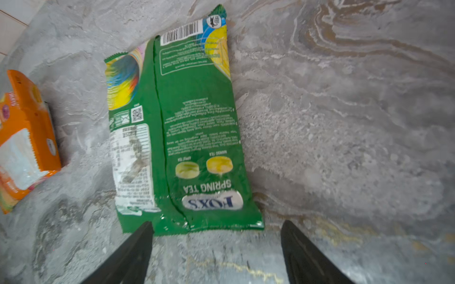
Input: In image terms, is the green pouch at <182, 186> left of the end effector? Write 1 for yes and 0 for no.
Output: 1
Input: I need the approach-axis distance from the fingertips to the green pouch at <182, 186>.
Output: About 2.5cm along the axis.
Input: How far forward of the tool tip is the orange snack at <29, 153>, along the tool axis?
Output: Estimated 9.8cm.
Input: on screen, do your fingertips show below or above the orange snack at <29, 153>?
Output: The fingertips appear below the orange snack at <29, 153> in the picture.
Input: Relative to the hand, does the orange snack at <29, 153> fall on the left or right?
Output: Pretty sure it's left.
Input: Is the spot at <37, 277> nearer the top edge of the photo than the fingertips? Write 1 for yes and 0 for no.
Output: 0.
